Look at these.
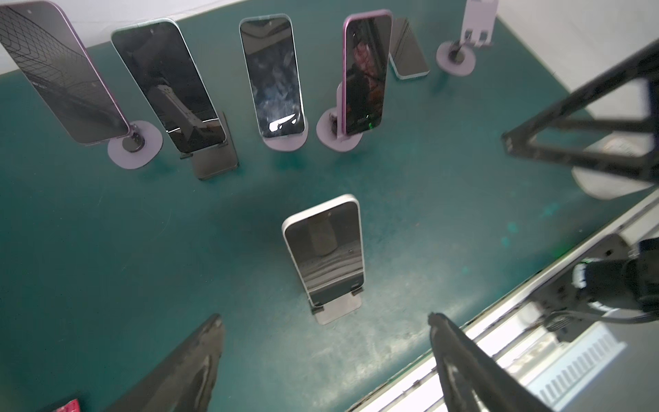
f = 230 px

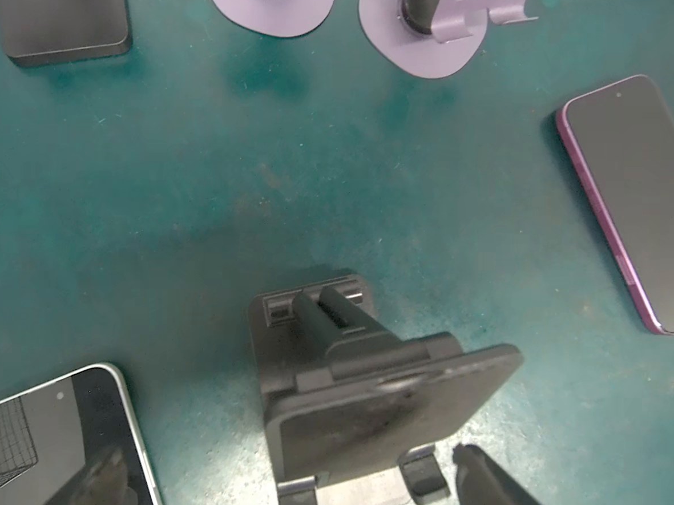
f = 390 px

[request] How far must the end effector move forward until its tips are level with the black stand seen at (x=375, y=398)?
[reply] approx. 7 mm
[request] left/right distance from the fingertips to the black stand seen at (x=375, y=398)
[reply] right by 22 mm
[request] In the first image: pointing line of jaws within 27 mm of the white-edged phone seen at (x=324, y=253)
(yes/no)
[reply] no
